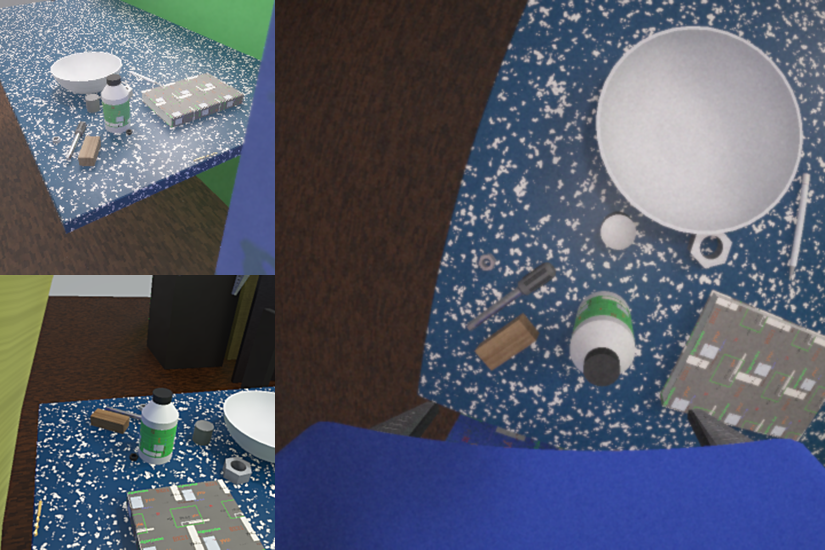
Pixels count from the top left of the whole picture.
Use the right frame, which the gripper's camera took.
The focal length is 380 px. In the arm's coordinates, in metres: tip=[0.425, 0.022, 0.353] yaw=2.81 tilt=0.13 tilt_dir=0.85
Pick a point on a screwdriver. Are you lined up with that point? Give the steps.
Screwdriver: pixel (524, 288)
Spot straight below the gripper: (591, 260)
Error right in the image ≈ -0.068 m
Error up in the image ≈ -0.026 m
Image right, in the arm's axes = (cos(yaw), sin(yaw)) = (cos(2.81), sin(2.81)) = (-0.946, 0.326)
Image up, in the arm's axes = (-sin(yaw), cos(yaw)) = (-0.326, -0.946)
Move = error right × image right + error up × image up = -0.068 × (-0.946, 0.326) + (-0.026) × (-0.326, -0.946) = (0.073, 0.002) m
Goal = tip + move = (0.425, 0.022) + (0.073, 0.002) = (0.498, 0.024) m
Distance to move = √(0.073² + 0.002²) = 0.073 m
Lined up (within 0.02 m)? 0.073 ≥ 0.02, so no
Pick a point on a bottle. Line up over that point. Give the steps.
Bottle: pixel (603, 338)
Spot straight below the gripper: (591, 260)
Error right in the image ≈ 0.015 m
Error up in the image ≈ -0.043 m
Image right, in the arm's axes = (cos(yaw), sin(yaw)) = (cos(2.81), sin(2.81)) = (-0.946, 0.326)
Image up, in the arm's axes = (-sin(yaw), cos(yaw)) = (-0.326, -0.946)
Move = error right × image right + error up × image up = 0.015 × (-0.946, 0.326) + (-0.043) × (-0.326, -0.946) = (0.000, 0.046) m
Goal = tip + move = (0.425, 0.022) + (0.000, 0.046) = (0.425, 0.068) m
Distance to move = √(0.000² + 0.046²) = 0.046 m
Lined up to begin with (within 0.02 m)? 0.046 ≥ 0.02, so no
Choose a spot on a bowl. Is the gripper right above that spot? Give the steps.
Bowl: pixel (699, 130)
Spot straight below the gripper: (591, 260)
Error right in the image ≈ 0.107 m
Error up in the image ≈ 0.141 m
Image right, in the arm's axes = (cos(yaw), sin(yaw)) = (cos(2.81), sin(2.81)) = (-0.946, 0.326)
Image up, in the arm's axes = (-sin(yaw), cos(yaw)) = (-0.326, -0.946)
Move = error right × image right + error up × image up = 0.107 × (-0.946, 0.326) + 0.141 × (-0.326, -0.946) = (-0.147, -0.099) m
Goal = tip + move = (0.425, 0.022) + (-0.147, -0.099) = (0.278, -0.077) m
Distance to move = √((-0.147)² + (-0.099)²) = 0.177 m
Lined up (within 0.02 m)? 0.177 ≥ 0.02, so no
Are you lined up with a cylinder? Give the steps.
Cylinder: pixel (618, 231)
Spot straight below the gripper: (591, 260)
Error right in the image ≈ 0.026 m
Error up in the image ≈ 0.038 m
Image right, in the arm's axes = (cos(yaw), sin(yaw)) = (cos(2.81), sin(2.81)) = (-0.946, 0.326)
Image up, in the arm's axes = (-sin(yaw), cos(yaw)) = (-0.326, -0.946)
Move = error right × image right + error up × image up = 0.026 × (-0.946, 0.326) + 0.038 × (-0.326, -0.946) = (-0.037, -0.027) m
Goal = tip + move = (0.425, 0.022) + (-0.037, -0.027) = (0.388, -0.005) m
Distance to move = √((-0.037)² + (-0.027)²) = 0.046 m
Lined up (within 0.02 m)? 0.046 ≥ 0.02, so no
